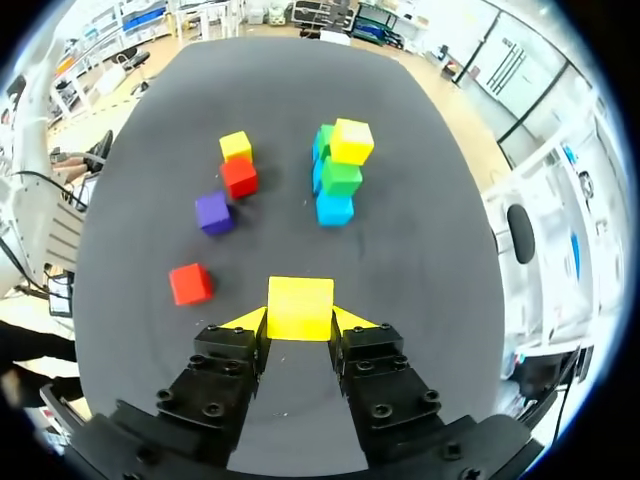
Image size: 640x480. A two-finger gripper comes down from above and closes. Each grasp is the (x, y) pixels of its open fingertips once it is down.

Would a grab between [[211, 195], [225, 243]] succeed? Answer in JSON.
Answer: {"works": true}

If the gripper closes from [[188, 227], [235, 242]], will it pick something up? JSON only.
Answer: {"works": false, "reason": "slips"}

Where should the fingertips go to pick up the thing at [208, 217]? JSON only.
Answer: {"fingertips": [[194, 226], [239, 210]]}

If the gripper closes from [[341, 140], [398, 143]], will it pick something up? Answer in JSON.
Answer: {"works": false, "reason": "finger_hits_object"}

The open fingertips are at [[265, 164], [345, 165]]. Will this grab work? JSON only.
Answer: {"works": false, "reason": "finger_hits_object"}

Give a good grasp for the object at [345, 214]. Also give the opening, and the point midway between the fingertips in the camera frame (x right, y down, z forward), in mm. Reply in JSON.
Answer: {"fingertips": [[315, 128], [375, 181]], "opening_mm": 82, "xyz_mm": [38, -78, 194]}

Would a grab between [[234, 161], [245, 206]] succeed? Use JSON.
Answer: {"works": true}

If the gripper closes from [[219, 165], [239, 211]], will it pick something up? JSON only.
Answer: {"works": false, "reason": "blocked"}

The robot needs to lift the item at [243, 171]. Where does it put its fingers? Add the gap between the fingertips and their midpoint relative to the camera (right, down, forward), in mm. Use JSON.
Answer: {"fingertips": [[215, 163], [269, 203]], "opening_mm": 85, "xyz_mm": [-73, -56, 222]}

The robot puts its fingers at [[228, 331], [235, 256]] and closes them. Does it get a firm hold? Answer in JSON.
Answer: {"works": false, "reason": "misses"}

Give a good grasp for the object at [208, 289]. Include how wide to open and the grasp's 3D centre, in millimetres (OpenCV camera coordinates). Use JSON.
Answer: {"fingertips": [[173, 294], [219, 279]], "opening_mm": 52, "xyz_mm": [-105, 52, 178]}

